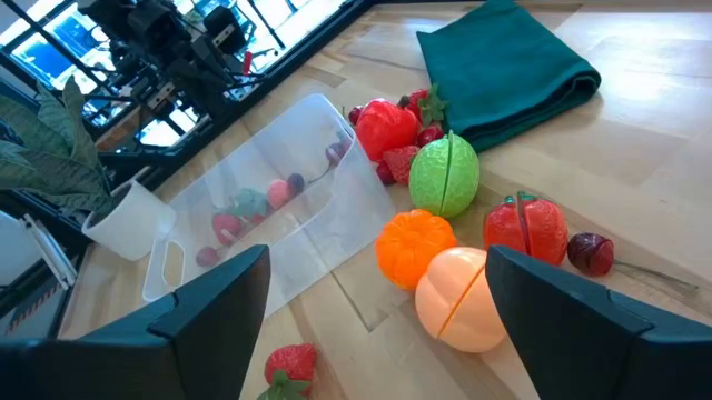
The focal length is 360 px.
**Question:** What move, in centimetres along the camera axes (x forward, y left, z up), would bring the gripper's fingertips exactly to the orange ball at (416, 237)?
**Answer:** 11.6, -2.8, -0.5

